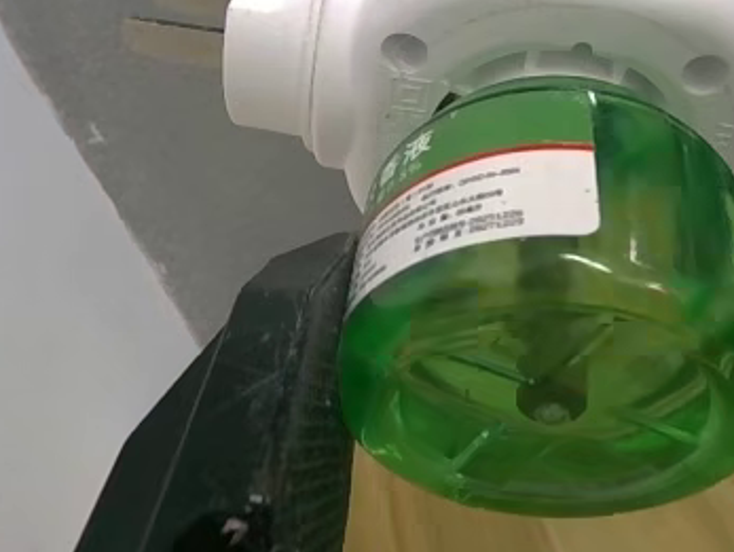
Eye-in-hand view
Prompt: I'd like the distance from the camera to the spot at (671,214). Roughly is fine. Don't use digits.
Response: Seven centimetres

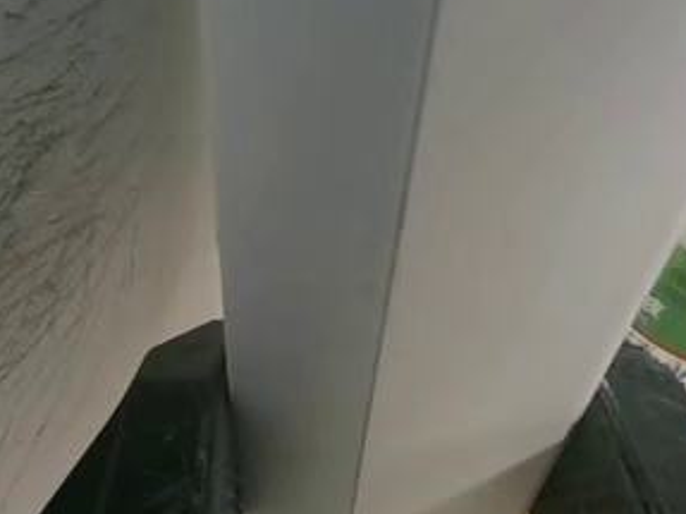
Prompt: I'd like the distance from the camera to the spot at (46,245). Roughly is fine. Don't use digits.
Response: Ten centimetres

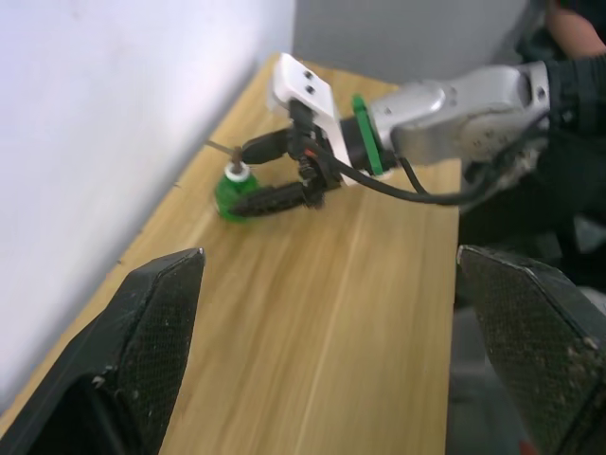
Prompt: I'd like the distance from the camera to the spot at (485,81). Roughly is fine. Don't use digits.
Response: Twenty-five centimetres

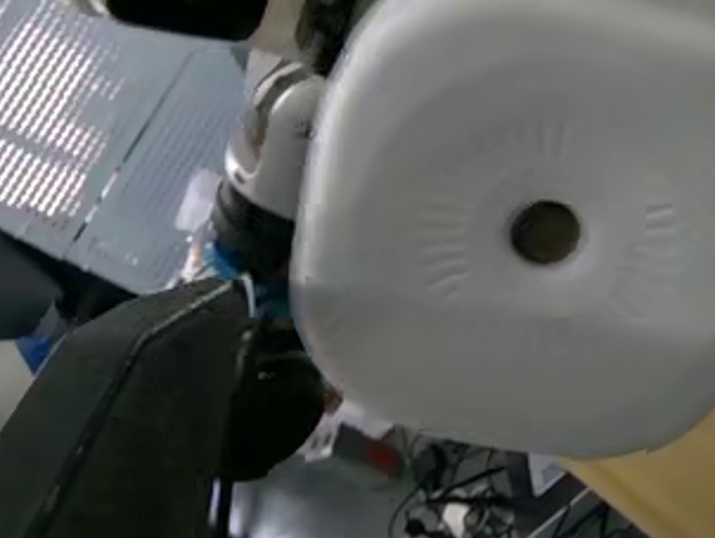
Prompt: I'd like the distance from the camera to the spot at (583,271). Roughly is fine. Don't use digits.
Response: Ten centimetres

